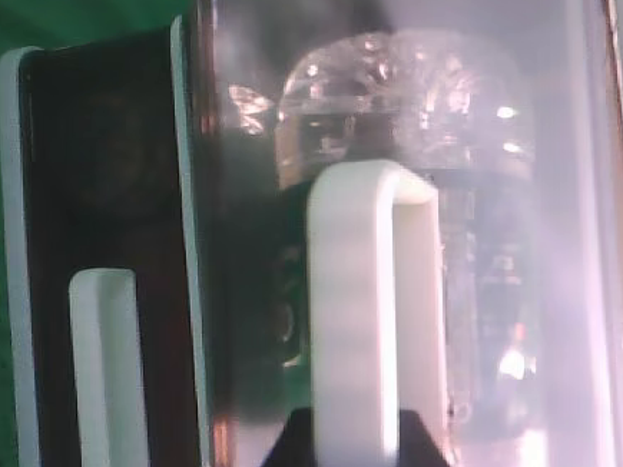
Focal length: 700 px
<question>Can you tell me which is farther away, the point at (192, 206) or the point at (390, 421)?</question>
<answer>The point at (192, 206).</answer>
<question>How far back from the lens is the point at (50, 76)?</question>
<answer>31.6 centimeters.</answer>
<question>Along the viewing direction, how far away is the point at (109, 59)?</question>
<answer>30.6 centimeters.</answer>
